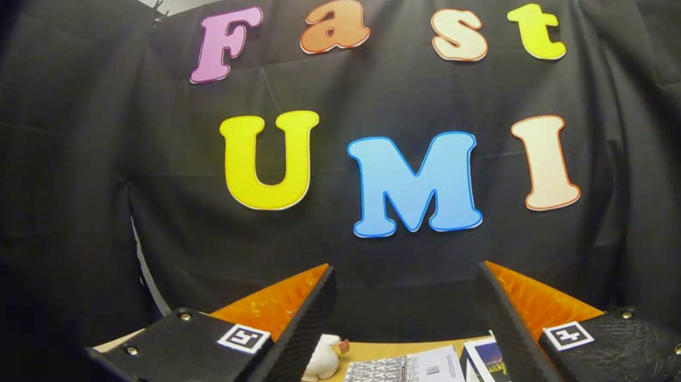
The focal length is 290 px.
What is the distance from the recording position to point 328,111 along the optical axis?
2.552ft

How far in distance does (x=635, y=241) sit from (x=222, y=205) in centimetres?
118.1

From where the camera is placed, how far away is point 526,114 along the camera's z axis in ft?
2.061

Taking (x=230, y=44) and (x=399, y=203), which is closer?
(x=399, y=203)

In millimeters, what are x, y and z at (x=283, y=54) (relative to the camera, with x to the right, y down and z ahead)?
(-203, -479, 809)

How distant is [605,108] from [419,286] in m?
0.795

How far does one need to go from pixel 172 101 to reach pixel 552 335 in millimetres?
1186

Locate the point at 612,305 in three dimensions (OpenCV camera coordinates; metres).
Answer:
(0.724, 0.433, 0.483)

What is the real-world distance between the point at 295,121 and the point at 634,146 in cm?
95.6

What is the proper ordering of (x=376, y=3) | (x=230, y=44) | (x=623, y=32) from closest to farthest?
(x=623, y=32) < (x=376, y=3) < (x=230, y=44)

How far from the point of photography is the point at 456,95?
0.682m

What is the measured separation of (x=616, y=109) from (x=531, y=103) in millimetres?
279

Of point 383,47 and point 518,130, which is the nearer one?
point 518,130

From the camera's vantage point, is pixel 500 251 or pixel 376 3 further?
pixel 376 3

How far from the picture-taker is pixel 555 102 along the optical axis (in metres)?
0.601

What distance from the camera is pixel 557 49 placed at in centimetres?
59.6

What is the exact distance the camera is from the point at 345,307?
2.555 feet

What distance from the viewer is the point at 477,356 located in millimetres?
410

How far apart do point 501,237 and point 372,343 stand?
1.542 ft

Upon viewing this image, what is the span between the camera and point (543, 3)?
603 mm

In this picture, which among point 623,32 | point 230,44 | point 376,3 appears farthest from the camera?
point 230,44

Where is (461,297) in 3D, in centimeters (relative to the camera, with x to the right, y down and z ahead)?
(30.1, 34.1, 68.0)

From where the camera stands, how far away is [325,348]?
55.0 centimetres
